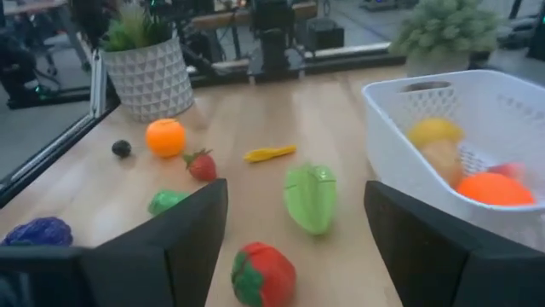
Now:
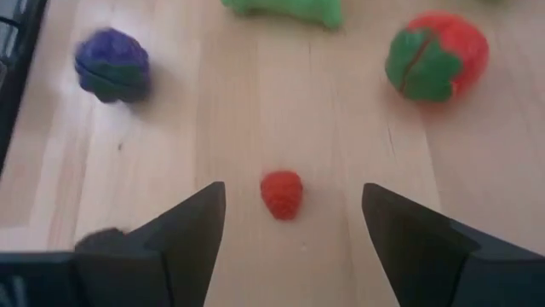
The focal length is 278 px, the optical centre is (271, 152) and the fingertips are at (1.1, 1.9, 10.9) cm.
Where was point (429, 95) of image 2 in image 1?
[250, 301]
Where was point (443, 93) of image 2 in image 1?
[257, 300]
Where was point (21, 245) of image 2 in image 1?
out of view
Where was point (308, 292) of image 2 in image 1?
out of view
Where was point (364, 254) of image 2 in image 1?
out of view
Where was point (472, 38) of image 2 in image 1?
[273, 261]
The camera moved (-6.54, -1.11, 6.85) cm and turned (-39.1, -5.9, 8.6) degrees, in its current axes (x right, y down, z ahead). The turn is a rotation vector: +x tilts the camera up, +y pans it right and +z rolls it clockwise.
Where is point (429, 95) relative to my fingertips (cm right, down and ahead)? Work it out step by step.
In image 1: (250, 301)
Lens distortion: small
Without the rotation = (250, 301) rotated by (39.1, 5.9, -8.6) degrees = (287, 98)
Parallax in x = 287 - 429 = -142 px
Pixels from centre = 287 - 271 = 16 px
Depth = (focal length · move right - pixels from centre · move ahead) / parallax = (278 · (-6.54) - 16 · 6.85) / (-142) = (-1818.12 - 109.6) / (-142) = -1927.72 / (-142) = 13.6 cm
Right of the camera = (x - centre x) · depth / focal length = (429 - 271) · 13.6 / 278 = 7.7 cm
Down from the camera = (y - centre y) · depth / focal length = (95 - 152) · 13.6 / 278 = -2.8 cm
Offset = (right, down, depth) - fingertips = (7.7, -2.8, 13.6) - (1.1, 1.9, 10.9) = (6.6, -4.7, 2.7) cm
Would closing now pinch that exact spot? no
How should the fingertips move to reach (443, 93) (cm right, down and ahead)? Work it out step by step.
In image 1: (257, 300)
Lens distortion: small
Without the rotation = (257, 300) rotated by (39.1, 5.9, -8.6) degrees = (293, 96)
Parallax in x = 293 - 443 = -150 px
Pixels from centre = 293 - 271 = 22 px
Depth = (focal length · move right - pixels from centre · move ahead) / parallax = (278 · (-6.54) - 22 · 6.85) / (-150) = (-1818.12 - 150.7) / (-150) = -1968.82 / (-150) = 13.1 cm
Right of the camera = (x - centre x) · depth / focal length = (443 - 271) · 13.1 / 278 = 8.1 cm
Down from the camera = (y - centre y) · depth / focal length = (93 - 152) · 13.1 / 278 = -2.8 cm
Offset = (right, down, depth) - fingertips = (8.1, -2.8, 13.1) - (1.1, 1.9, 10.9) = (7.0, -4.7, 2.2) cm
Would closing now pinch that exact spot? no
